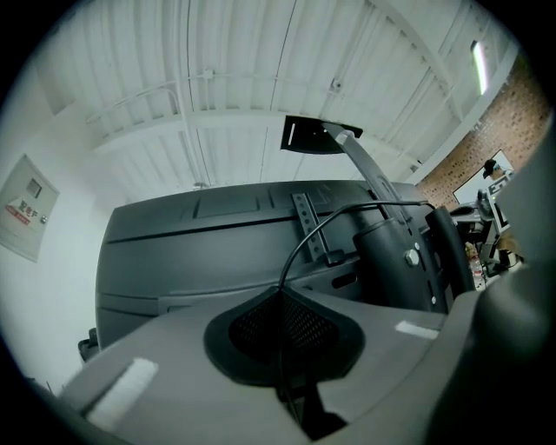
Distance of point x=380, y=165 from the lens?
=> Approximately 2.00 m.
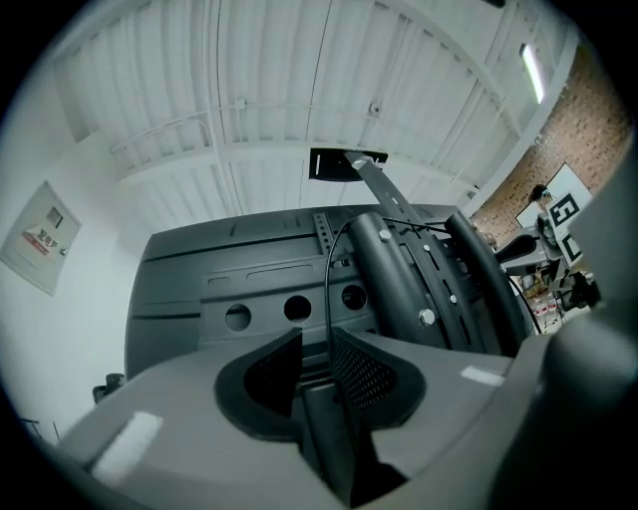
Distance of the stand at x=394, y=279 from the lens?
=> Approximately 0.13 m.
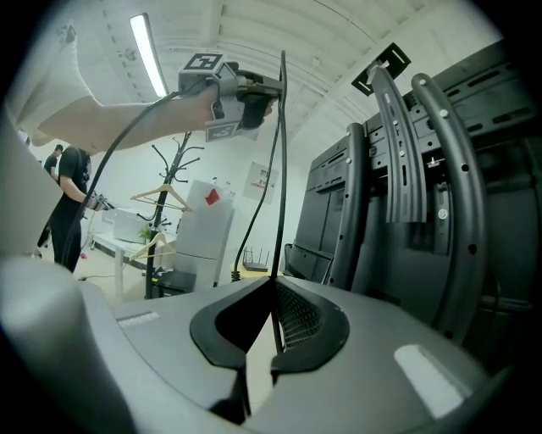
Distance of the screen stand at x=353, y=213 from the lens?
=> Approximately 0.23 m.
